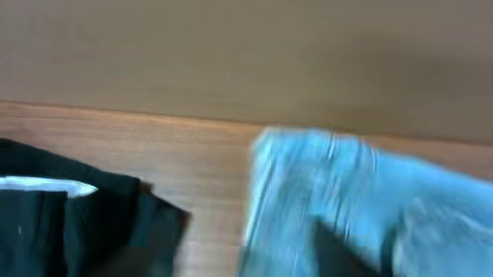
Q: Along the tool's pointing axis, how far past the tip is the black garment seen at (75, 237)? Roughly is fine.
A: 9 cm.
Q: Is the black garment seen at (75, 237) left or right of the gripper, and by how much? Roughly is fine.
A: Left by 15 cm.
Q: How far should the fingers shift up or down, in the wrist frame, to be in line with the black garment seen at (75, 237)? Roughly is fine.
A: Down by 10 cm.
